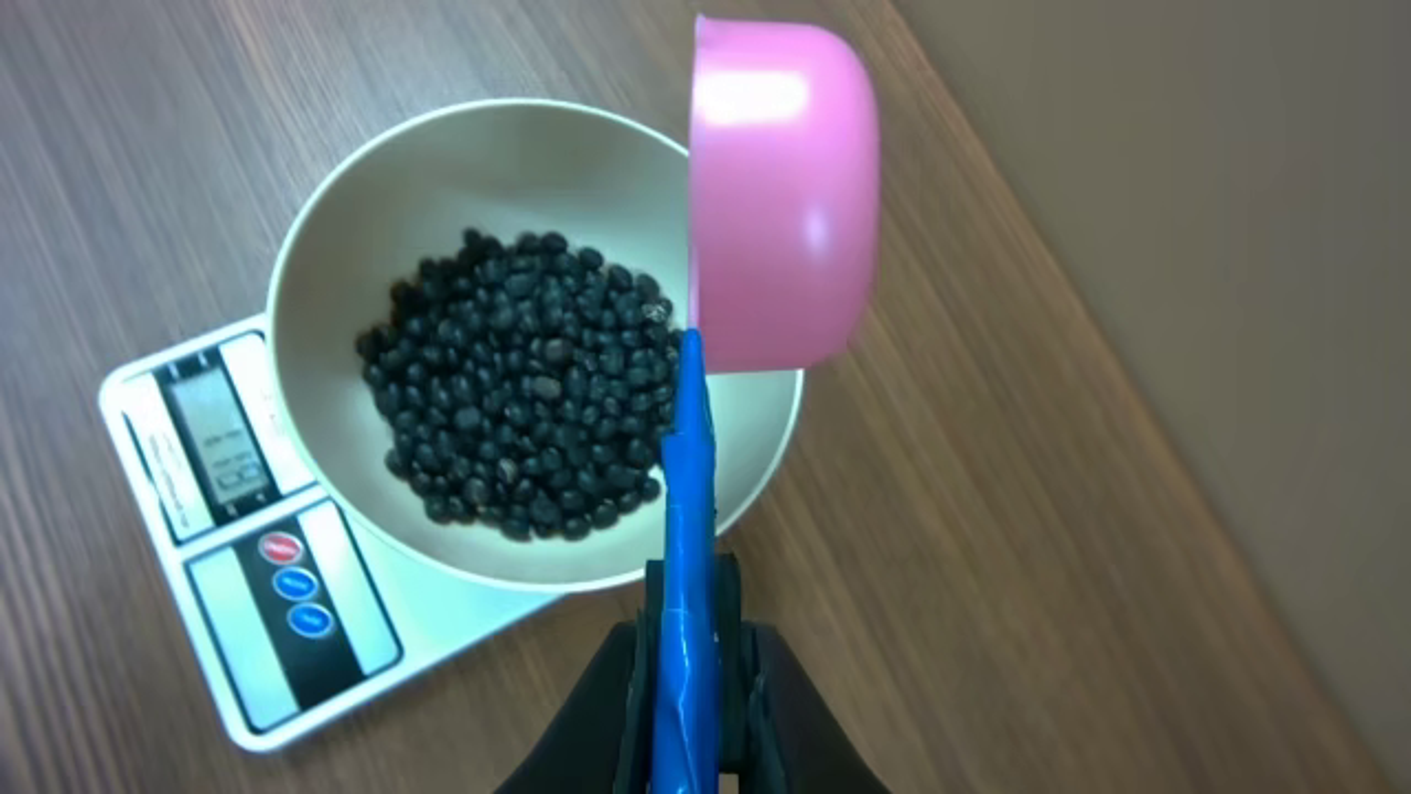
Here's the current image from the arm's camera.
<question>If the photo were flipped vertically, which side would the display be on, right or left?
Options: right | left</question>
<answer>left</answer>
<question>Of the two sideways gaps around the display, is the gap to the left border the smaller one?
Options: no | yes</question>
<answer>yes</answer>
